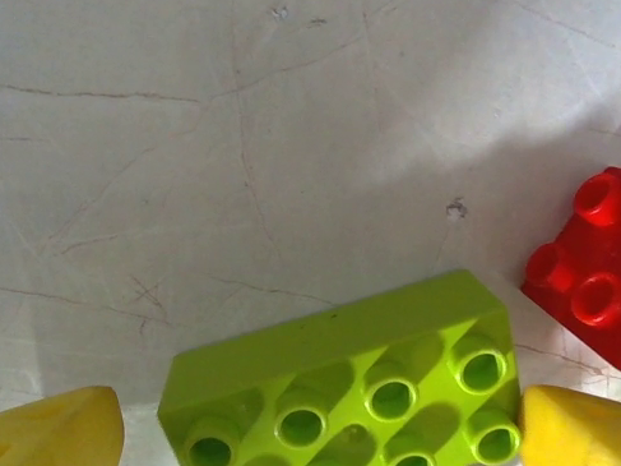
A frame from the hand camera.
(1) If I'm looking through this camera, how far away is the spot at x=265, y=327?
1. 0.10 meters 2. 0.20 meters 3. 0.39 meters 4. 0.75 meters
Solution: 1. 0.10 meters
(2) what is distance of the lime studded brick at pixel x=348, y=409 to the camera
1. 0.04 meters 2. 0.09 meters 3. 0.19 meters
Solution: 2. 0.09 meters
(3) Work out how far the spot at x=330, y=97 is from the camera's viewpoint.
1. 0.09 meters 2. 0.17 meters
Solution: 1. 0.09 meters
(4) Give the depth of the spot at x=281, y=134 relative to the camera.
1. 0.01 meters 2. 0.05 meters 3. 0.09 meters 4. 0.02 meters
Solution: 3. 0.09 meters
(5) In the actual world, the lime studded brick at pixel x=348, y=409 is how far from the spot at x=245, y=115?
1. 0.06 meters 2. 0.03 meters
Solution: 1. 0.06 meters
